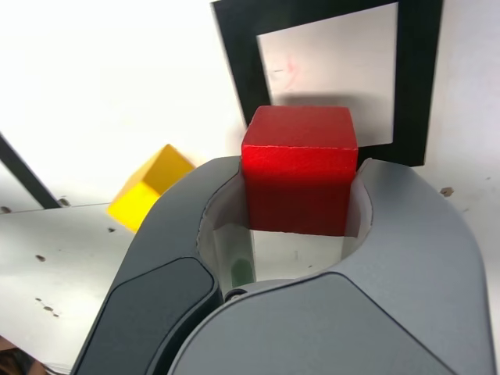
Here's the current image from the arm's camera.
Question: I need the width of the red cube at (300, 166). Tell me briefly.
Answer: I'd estimate 3.9 centimeters.

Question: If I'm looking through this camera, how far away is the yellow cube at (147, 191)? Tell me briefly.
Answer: The camera is 16.4 centimeters from the yellow cube at (147, 191).

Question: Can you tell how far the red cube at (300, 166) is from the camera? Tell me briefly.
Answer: It's about 10.4 centimeters away.

